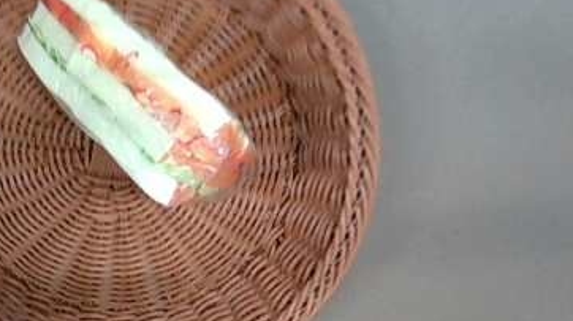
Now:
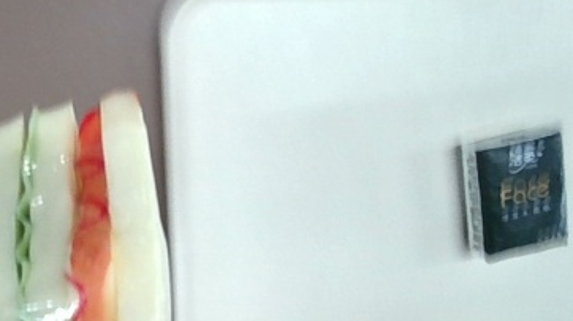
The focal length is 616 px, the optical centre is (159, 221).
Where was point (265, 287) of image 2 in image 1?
out of view
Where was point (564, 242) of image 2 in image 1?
out of view
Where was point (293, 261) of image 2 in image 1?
out of view
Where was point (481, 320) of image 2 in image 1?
out of view
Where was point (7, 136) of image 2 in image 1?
moved
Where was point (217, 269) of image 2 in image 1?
out of view
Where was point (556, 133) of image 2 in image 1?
out of view
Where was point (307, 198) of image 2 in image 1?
out of view
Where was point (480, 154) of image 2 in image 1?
out of view
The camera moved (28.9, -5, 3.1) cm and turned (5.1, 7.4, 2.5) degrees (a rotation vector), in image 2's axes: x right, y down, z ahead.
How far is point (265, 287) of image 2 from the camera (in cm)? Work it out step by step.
Match in image 1: out of view, so can't triangulate
Depth ~ 39.2 cm
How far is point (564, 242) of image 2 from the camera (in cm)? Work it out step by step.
Match in image 1: out of view, so can't triangulate
Depth ~ 39.1 cm
